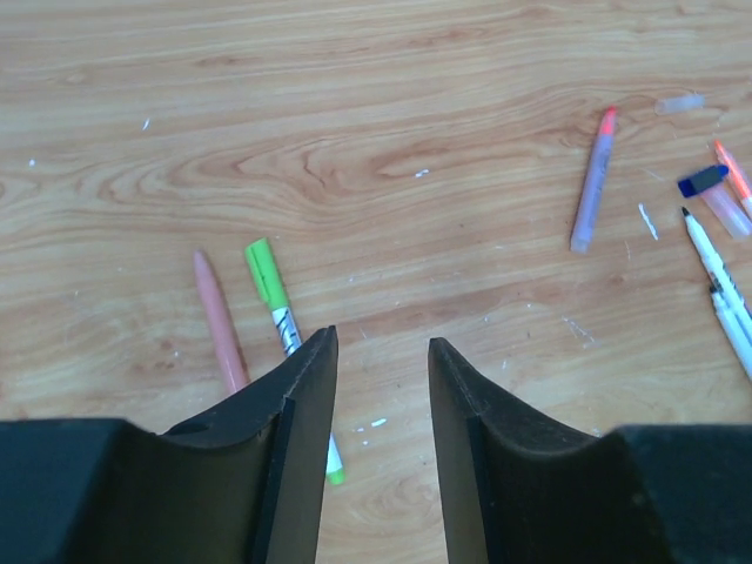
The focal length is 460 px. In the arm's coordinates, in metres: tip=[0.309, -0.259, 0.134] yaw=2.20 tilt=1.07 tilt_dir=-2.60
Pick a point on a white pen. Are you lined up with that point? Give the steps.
White pen: pixel (719, 275)
Spot straight below the gripper: (353, 356)
Error right in the image ≈ 0.237 m
Error up in the image ≈ 0.057 m
Image right, in the arm's axes = (cos(yaw), sin(yaw)) = (cos(2.20), sin(2.20)) = (-0.589, 0.808)
Image up, in the arm's axes = (-sin(yaw), cos(yaw)) = (-0.808, -0.589)
Move = error right * image right + error up * image up = 0.237 * (-0.589, 0.808) + 0.057 * (-0.808, -0.589) = (-0.186, 0.158) m
Target = tip + move = (0.309, -0.259) + (-0.186, 0.158) = (0.123, -0.101) m
Length of the move = sqrt((-0.186)^2 + 0.158^2) = 0.244 m
Lined up (within 0.02 m)? 0.244 >= 0.02, so no
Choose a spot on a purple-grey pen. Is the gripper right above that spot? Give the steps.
Purple-grey pen: pixel (583, 229)
Spot straight below the gripper: (353, 356)
Error right in the image ≈ 0.140 m
Error up in the image ≈ 0.081 m
Image right, in the arm's axes = (cos(yaw), sin(yaw)) = (cos(2.20), sin(2.20)) = (-0.589, 0.808)
Image up, in the arm's axes = (-sin(yaw), cos(yaw)) = (-0.808, -0.589)
Move = error right * image right + error up * image up = 0.140 * (-0.589, 0.808) + 0.081 * (-0.808, -0.589) = (-0.148, 0.065) m
Target = tip + move = (0.309, -0.259) + (-0.148, 0.065) = (0.161, -0.194) m
Length of the move = sqrt((-0.148)^2 + 0.065^2) = 0.162 m
Lined up (within 0.02 m)? 0.162 >= 0.02, so no
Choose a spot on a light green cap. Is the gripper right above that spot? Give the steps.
Light green cap: pixel (260, 257)
Spot straight below the gripper: (353, 356)
Error right in the image ≈ -0.055 m
Error up in the image ≈ 0.052 m
Image right, in the arm's axes = (cos(yaw), sin(yaw)) = (cos(2.20), sin(2.20)) = (-0.589, 0.808)
Image up, in the arm's axes = (-sin(yaw), cos(yaw)) = (-0.808, -0.589)
Move = error right * image right + error up * image up = -0.055 * (-0.589, 0.808) + 0.052 * (-0.808, -0.589) = (-0.010, -0.075) m
Target = tip + move = (0.309, -0.259) + (-0.010, -0.075) = (0.299, -0.334) m
Length of the move = sqrt((-0.010)^2 + (-0.075)^2) = 0.076 m
Lined up (within 0.02 m)? 0.076 >= 0.02, so no
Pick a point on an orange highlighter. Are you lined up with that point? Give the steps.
Orange highlighter: pixel (726, 159)
Spot straight below the gripper: (353, 356)
Error right in the image ≈ 0.251 m
Error up in the image ≈ 0.139 m
Image right, in the arm's axes = (cos(yaw), sin(yaw)) = (cos(2.20), sin(2.20)) = (-0.589, 0.808)
Image up, in the arm's axes = (-sin(yaw), cos(yaw)) = (-0.808, -0.589)
Move = error right * image right + error up * image up = 0.251 * (-0.589, 0.808) + 0.139 * (-0.808, -0.589) = (-0.260, 0.121) m
Target = tip + move = (0.309, -0.259) + (-0.260, 0.121) = (0.049, -0.138) m
Length of the move = sqrt((-0.260)^2 + 0.121^2) = 0.287 m
Lined up (within 0.02 m)? 0.287 >= 0.02, so no
